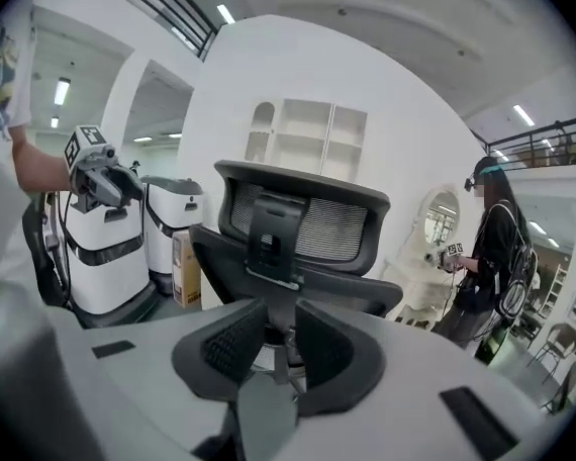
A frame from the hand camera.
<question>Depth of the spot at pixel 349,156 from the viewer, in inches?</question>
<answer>46.1 inches</answer>
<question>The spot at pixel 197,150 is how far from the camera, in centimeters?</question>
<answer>144.9 centimeters</answer>
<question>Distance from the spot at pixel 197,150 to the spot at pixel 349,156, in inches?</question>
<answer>62.6 inches</answer>
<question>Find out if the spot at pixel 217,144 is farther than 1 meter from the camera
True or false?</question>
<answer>true</answer>
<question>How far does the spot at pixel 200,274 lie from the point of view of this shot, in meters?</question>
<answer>1.130 meters</answer>
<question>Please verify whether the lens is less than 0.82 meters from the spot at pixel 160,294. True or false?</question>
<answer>false</answer>
